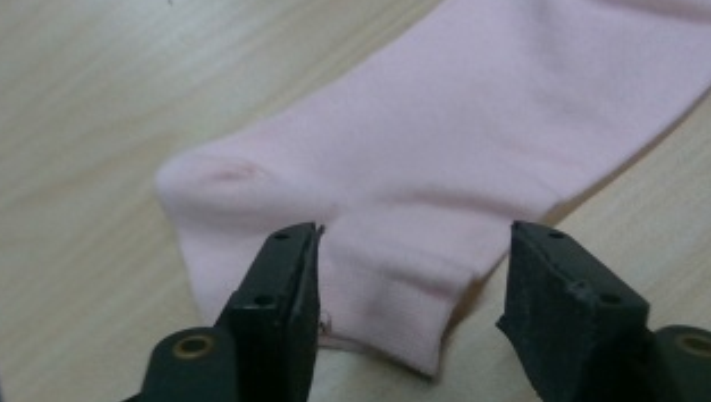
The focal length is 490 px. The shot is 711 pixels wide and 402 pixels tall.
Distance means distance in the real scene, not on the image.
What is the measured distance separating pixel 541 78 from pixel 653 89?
30 mm

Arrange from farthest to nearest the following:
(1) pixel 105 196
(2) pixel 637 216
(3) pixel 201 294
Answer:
(1) pixel 105 196 → (3) pixel 201 294 → (2) pixel 637 216

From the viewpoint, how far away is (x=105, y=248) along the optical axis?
160 mm

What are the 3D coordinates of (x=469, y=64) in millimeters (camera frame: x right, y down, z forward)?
(35, -42, 153)

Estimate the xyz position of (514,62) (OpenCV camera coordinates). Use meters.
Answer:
(0.048, -0.042, 0.149)

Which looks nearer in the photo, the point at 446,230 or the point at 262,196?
the point at 446,230

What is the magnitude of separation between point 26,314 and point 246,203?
0.079 meters

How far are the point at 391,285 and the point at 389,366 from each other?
0.021 meters

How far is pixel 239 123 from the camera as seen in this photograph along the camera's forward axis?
0.167m

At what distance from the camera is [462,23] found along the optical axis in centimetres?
16.0

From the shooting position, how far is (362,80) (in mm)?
161

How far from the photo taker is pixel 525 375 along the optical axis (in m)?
0.112

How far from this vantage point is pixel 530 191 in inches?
5.13

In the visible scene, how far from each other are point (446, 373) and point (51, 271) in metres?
0.130

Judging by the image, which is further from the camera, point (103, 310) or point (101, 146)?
point (101, 146)

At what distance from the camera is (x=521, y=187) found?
0.131 metres

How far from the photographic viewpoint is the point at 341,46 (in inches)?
6.68

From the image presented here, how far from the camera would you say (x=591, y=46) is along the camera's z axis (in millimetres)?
144

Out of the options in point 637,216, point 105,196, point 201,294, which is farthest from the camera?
point 105,196

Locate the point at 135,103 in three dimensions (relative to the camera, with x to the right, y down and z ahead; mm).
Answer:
(-80, -35, 184)

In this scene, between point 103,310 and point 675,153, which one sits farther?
point 103,310

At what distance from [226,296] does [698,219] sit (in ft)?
0.403

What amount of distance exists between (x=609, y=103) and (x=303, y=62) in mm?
97
